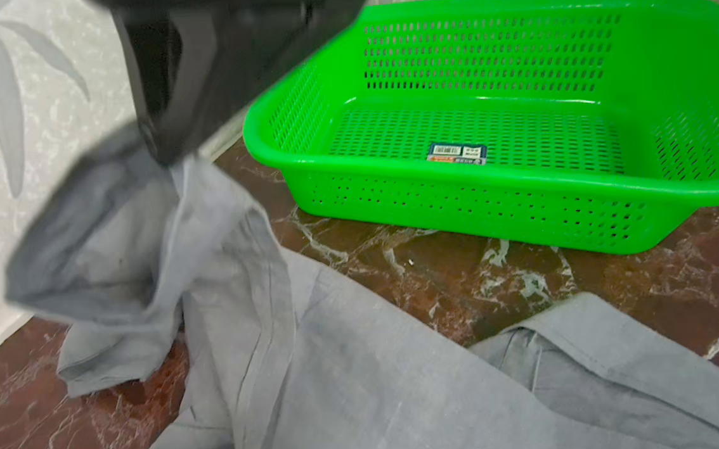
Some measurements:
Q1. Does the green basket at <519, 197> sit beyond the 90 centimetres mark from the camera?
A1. No.

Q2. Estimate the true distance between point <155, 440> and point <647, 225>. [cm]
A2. 38.4 centimetres.

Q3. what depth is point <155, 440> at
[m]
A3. 0.290 metres.

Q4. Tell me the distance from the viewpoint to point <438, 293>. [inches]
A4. 14.7 inches.

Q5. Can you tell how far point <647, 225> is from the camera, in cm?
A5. 35.0 centimetres.

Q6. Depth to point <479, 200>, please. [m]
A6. 0.355 metres.

